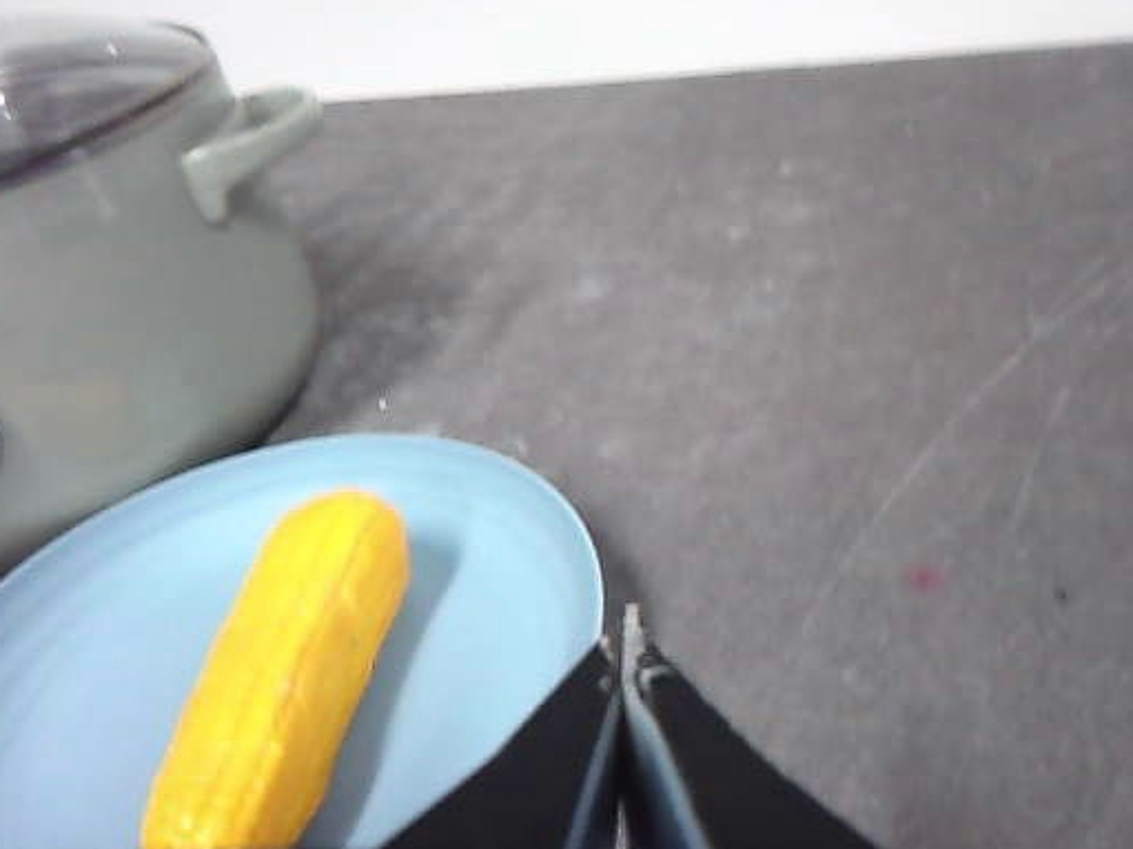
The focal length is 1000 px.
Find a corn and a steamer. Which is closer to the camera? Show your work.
Corn: at (284, 663), depth ~ 25.3 cm
Steamer: at (98, 342), depth ~ 32.2 cm
Compare the depths: 25.3 < 32.2
Answer: corn
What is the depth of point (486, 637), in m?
0.30
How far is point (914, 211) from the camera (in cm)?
50.0
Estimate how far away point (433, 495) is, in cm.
34.8
